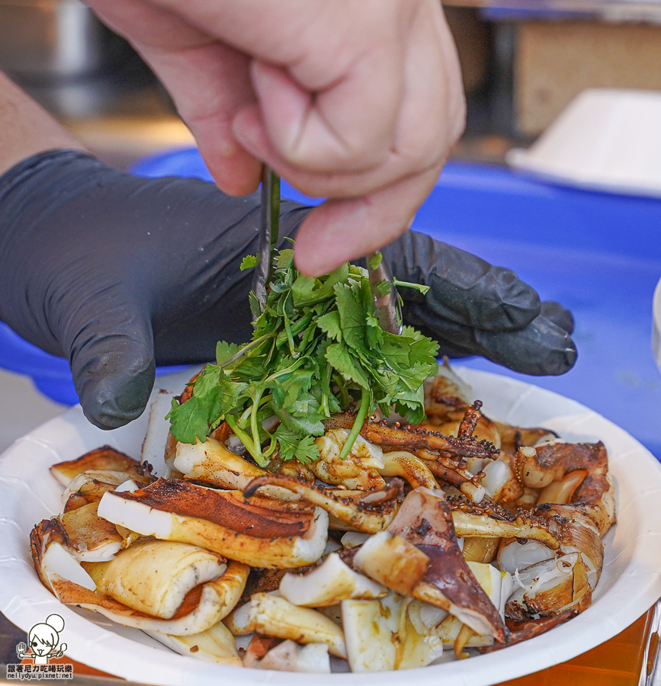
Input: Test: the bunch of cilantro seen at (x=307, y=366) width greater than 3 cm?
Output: yep
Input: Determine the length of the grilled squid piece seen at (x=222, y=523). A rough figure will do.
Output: 7 cm
